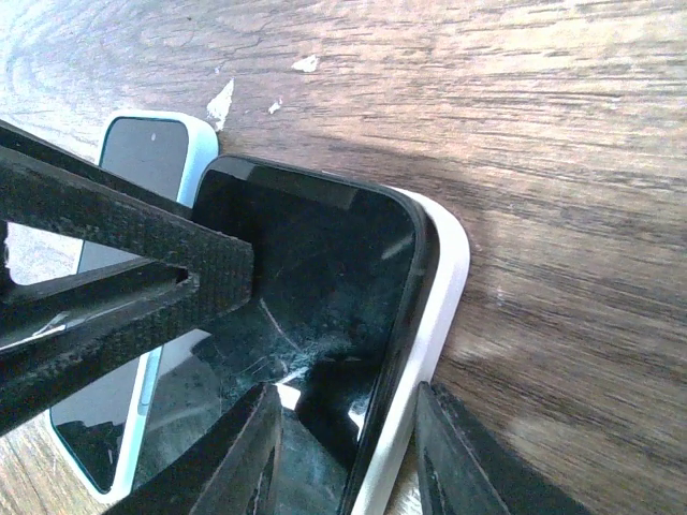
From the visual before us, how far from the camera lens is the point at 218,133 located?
0.16 meters

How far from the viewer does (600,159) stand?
0.08 metres

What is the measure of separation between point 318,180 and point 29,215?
0.06 meters

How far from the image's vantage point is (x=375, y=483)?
9.1 centimetres

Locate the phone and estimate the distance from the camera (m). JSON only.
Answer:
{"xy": [311, 268], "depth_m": 0.101}

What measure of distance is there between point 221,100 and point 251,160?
0.06 metres

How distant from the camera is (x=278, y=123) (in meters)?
0.14

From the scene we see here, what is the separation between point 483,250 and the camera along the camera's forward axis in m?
0.10

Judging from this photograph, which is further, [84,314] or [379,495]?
[84,314]

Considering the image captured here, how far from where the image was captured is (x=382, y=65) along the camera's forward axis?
0.380ft

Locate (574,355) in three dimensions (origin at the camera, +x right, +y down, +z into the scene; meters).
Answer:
(0.046, 0.019, 0.082)

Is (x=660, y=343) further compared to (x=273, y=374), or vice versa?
(x=273, y=374)

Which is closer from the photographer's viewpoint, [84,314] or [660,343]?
[660,343]

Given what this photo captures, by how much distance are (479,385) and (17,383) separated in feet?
0.30

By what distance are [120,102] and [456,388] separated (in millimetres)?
207

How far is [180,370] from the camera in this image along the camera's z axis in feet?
0.42

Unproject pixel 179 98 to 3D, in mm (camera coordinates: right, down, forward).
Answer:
(-68, -67, 176)

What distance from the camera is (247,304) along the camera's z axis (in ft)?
0.37
